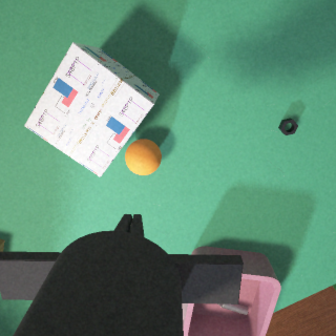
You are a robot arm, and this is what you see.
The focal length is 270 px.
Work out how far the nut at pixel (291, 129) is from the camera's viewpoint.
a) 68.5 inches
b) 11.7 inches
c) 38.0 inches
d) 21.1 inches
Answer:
b
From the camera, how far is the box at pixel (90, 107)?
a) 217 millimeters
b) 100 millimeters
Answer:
a
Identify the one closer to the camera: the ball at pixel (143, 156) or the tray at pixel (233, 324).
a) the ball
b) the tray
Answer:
a
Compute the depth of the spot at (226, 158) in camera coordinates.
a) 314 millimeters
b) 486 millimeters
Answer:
a
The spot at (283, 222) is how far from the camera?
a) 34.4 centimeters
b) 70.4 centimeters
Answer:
a
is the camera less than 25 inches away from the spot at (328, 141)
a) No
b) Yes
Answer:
b
